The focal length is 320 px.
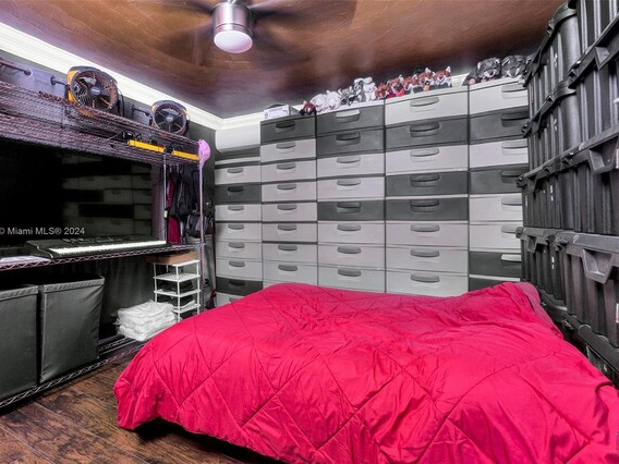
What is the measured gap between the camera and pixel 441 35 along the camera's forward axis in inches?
83.5

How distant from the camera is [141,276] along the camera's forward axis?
2.79m

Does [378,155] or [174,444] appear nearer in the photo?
[174,444]

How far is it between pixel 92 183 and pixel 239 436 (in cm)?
199

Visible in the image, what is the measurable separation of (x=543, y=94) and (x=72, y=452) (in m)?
2.68

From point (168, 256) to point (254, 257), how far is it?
2.63 feet

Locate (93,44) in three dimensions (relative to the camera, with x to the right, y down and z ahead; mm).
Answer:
(-1440, -1250, 2068)

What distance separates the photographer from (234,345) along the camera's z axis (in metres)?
1.22

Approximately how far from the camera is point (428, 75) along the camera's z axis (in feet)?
8.13

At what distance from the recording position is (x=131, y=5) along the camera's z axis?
1659mm

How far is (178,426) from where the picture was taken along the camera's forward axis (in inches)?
57.5

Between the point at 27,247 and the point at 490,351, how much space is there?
2.35 m

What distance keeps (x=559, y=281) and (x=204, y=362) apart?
150cm

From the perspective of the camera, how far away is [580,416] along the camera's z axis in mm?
826

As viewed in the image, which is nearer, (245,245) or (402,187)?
(402,187)

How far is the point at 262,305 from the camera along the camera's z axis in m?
1.69

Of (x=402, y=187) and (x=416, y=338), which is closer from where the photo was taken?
(x=416, y=338)

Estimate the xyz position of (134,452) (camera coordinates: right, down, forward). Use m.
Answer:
(-0.72, 0.91, 1.29)

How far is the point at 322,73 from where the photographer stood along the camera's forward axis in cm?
262

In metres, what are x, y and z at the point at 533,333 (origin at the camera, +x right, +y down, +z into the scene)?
(0.75, 0.34, 1.12)

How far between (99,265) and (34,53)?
1.51 meters

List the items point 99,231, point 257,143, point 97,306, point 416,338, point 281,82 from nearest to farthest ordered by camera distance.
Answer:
point 416,338
point 97,306
point 99,231
point 281,82
point 257,143

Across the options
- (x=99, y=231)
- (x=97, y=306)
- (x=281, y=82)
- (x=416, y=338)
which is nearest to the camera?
(x=416, y=338)
